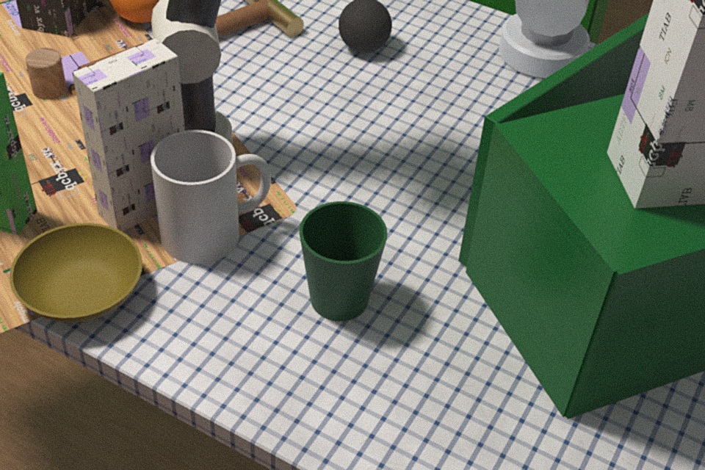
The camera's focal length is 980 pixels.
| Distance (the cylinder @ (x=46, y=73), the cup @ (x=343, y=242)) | 42.5 cm |
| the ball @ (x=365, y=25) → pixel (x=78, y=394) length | 99.0 cm |
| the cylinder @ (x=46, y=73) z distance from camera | 110.6 cm |
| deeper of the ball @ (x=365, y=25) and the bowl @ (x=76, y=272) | the ball |
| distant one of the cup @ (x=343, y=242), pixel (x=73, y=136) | pixel (x=73, y=136) |
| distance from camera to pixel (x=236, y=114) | 113.1 cm |
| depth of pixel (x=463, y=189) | 105.8 cm |
